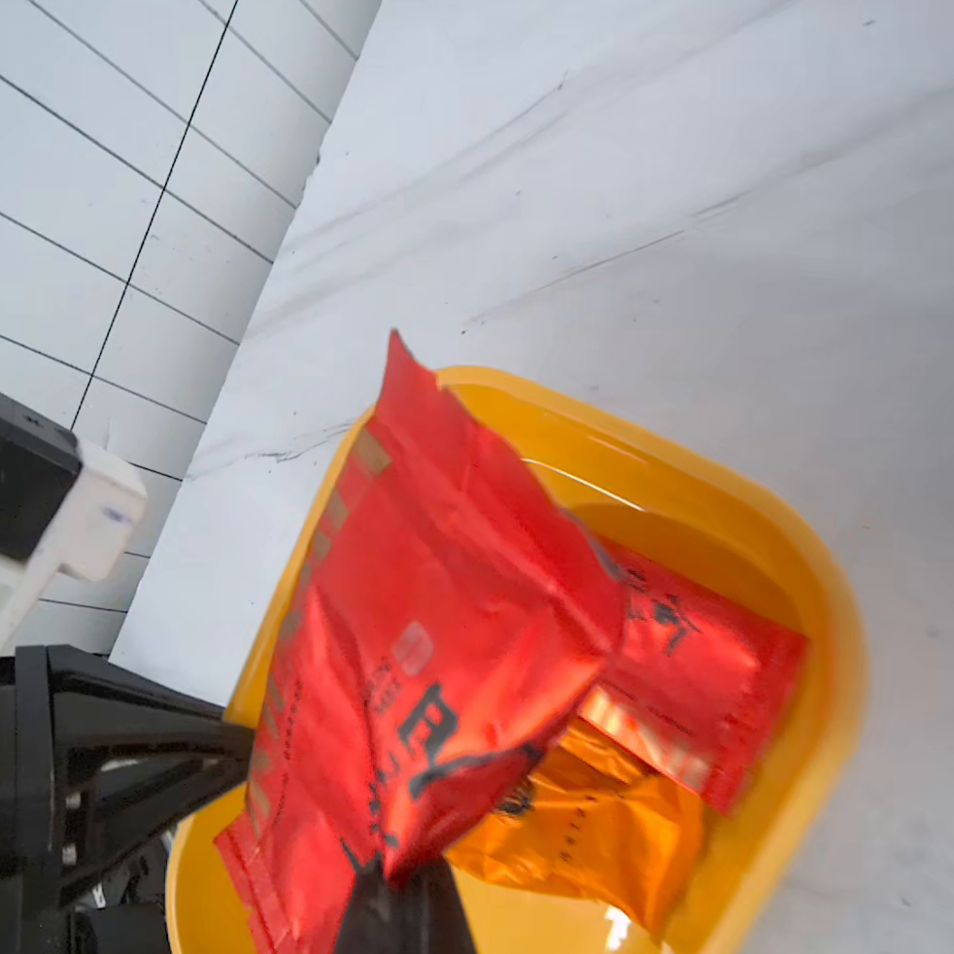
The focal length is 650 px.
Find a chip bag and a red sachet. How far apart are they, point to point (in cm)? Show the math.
Chip bag: pixel (598, 829), depth ~ 23.2 cm
Red sachet: pixel (690, 699), depth ~ 21.6 cm
Gap across the image ~ 5.3 cm
Depth gap = 23.2 - 21.6 = 1.6 cm
Total distance = sqrt(gap across the image**2 + depth gap**2) = sqrt(5.3**2 + 1.6**2) = 5.5 cm
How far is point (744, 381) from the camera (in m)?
0.28
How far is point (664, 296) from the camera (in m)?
0.32
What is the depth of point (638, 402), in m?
0.32
